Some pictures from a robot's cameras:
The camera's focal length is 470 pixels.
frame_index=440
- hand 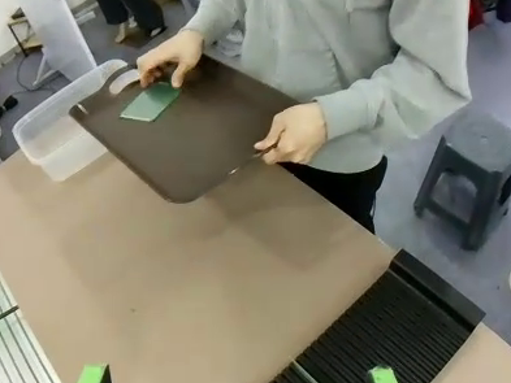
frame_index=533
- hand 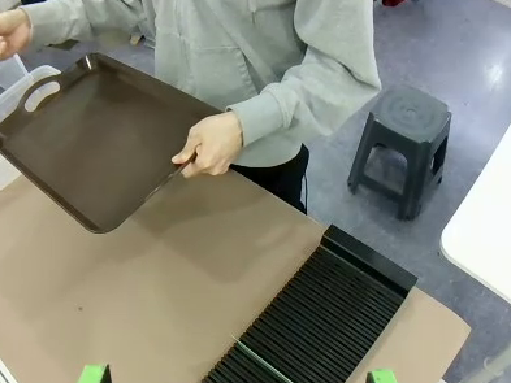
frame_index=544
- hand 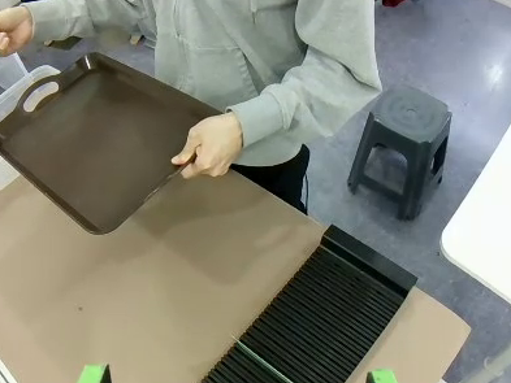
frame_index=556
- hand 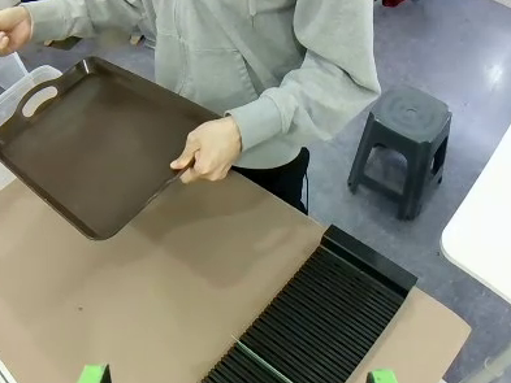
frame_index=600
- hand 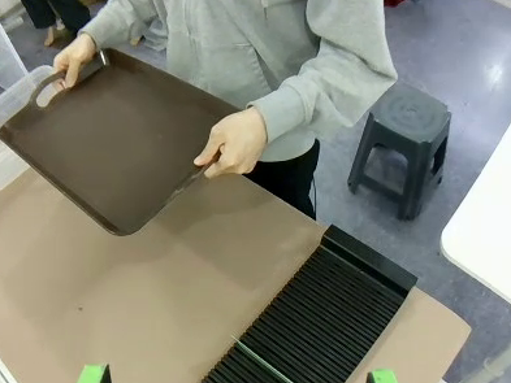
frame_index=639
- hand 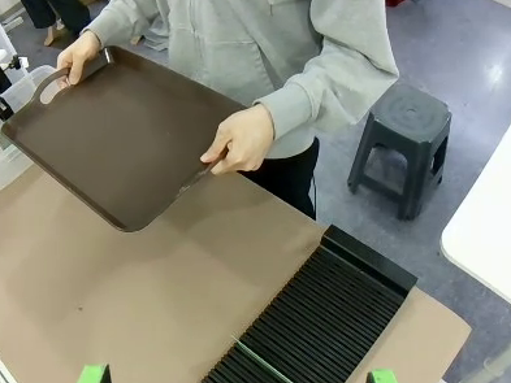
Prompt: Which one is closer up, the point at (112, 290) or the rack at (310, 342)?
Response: the rack at (310, 342)

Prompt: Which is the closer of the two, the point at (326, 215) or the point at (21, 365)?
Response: the point at (21, 365)

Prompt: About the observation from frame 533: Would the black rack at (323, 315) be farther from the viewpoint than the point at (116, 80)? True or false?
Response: false

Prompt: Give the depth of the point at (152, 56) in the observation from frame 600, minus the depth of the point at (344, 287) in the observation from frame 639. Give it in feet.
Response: 6 feet

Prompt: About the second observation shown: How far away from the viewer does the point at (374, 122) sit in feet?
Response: 5 feet

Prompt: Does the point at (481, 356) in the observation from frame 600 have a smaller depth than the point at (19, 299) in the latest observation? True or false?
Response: false

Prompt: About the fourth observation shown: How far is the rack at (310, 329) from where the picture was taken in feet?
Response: 2 feet

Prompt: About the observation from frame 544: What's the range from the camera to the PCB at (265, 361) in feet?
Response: 2 feet

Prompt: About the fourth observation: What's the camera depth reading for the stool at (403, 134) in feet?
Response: 5 feet

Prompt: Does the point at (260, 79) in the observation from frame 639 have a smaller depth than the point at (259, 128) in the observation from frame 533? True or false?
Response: false

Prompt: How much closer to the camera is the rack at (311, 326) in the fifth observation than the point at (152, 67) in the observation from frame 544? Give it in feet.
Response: 6 feet

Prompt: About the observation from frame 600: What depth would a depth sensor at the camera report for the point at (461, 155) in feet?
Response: 7 feet

